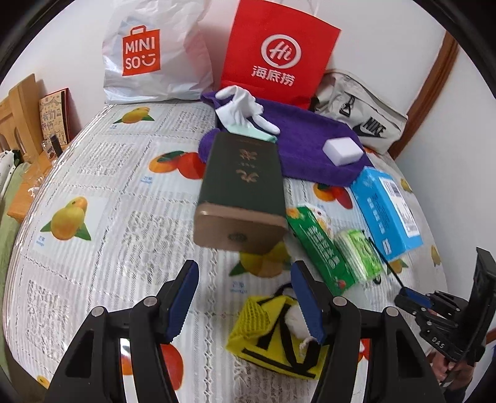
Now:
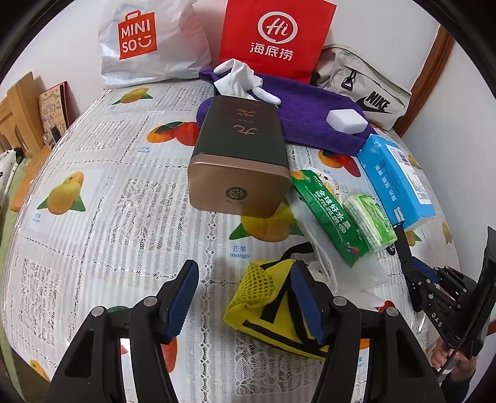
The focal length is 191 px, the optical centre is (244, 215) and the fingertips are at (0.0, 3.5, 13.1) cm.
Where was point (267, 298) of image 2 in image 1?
[263, 331]
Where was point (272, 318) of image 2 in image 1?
[266, 345]
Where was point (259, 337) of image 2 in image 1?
[255, 361]
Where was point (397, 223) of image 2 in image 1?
[385, 255]
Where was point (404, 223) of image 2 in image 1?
[391, 254]
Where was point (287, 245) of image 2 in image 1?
[280, 281]
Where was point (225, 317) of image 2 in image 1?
[226, 345]
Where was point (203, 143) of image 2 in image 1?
[208, 189]
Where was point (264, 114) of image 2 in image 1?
[265, 156]
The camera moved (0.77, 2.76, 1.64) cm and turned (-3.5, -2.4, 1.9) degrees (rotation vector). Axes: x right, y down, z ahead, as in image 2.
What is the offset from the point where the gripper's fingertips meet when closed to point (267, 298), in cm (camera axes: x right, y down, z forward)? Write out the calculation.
Match in image 1: (263, 331)
Lens distortion: too large to triangulate
Depth ≈ 12.2 cm
Right of the camera ≈ 1.6 cm
Down from the camera ≈ 5.8 cm
From the fingertips = (right, down, depth) - fingertips = (1.6, 5.8, 12.2) - (0.0, 3.5, 13.1) = (1.6, 2.3, -0.9) cm
If I closed now, would that point be between the fingertips? no
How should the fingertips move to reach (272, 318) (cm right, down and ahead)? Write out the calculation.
Match in image 1: (266, 345)
Lens distortion: too large to triangulate
Depth ≈ 12.2 cm
Right of the camera ≈ 2.0 cm
Down from the camera ≈ 7.4 cm
From the fingertips = (right, down, depth) - fingertips = (2.0, 7.4, 12.2) - (0.0, 3.5, 13.1) = (2.0, 3.9, -0.9) cm
If I closed now, would that point be between the fingertips? no
